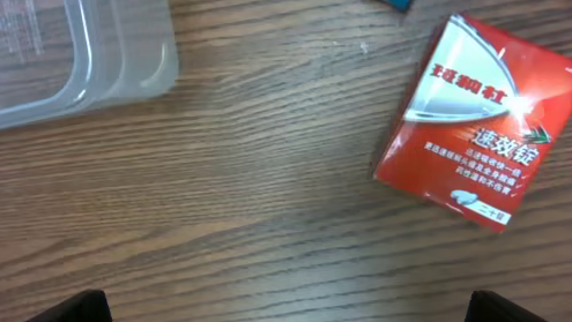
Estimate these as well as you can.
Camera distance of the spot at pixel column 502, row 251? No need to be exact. 22 centimetres.
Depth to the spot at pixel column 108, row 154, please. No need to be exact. 25 centimetres.
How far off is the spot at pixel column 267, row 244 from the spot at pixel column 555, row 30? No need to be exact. 20 centimetres.
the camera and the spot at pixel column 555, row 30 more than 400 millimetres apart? No.
